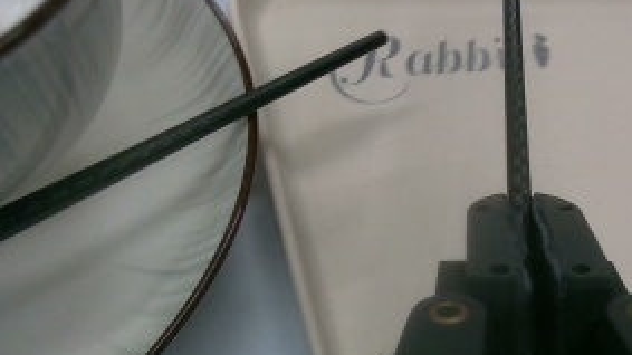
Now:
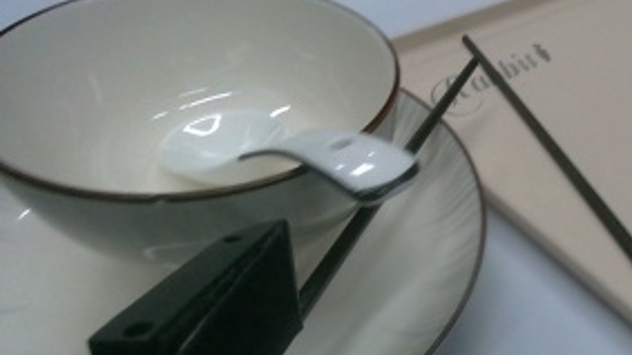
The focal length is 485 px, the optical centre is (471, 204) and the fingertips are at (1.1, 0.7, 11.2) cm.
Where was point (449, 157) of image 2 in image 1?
[231, 182]
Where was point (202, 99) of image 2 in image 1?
out of view
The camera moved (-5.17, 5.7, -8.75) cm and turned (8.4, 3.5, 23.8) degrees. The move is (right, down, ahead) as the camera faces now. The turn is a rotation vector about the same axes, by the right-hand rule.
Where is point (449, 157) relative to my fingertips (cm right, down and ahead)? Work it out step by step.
Match in image 1: (231, 182)
Lens distortion: small
Corrected for the turn = (231, 182) rotated by (-8.4, -3.5, -23.8) degrees = (216, 362)
Disparity in x = 216 - 449 = -233 px
Pixels from centre = 216 - 471 = -255 px
Depth = (focal length * move right - pixels from centre * move ahead) / disparity = (485 * (-5.17) - (-255) * (-8.75)) / (-233) = (-2507.45 - 2231.25) / (-233) = -4738.7 / (-233) = 20.3 cm
Right of the camera = (x - centre x) * depth / focal length = (449 - 471) * 20.3 / 485 = -0.9 cm
Down from the camera = (y - centre y) * depth / focal length = (157 - 204) * 20.3 / 485 = -2.0 cm
Offset = (right, down, depth) - fingertips = (-0.9, -2.0, 20.3) - (1.1, 0.7, 11.2) = (-2.0, -2.7, 9.1) cm
If I closed now, would that point be between the fingertips? no
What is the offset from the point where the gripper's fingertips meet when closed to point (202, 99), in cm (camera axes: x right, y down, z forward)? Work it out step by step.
Match in image 1: out of view, so can't triangulate
Depth: about 18.5 cm
Right of the camera: about -10.4 cm
Down from the camera: about -4.1 cm
Offset = (right, down, depth) - fingertips = (-10.4, -4.1, 18.5) - (1.1, 0.7, 11.2) = (-11.5, -4.8, 7.3) cm
If I closed now, would that point be between the fingertips? no
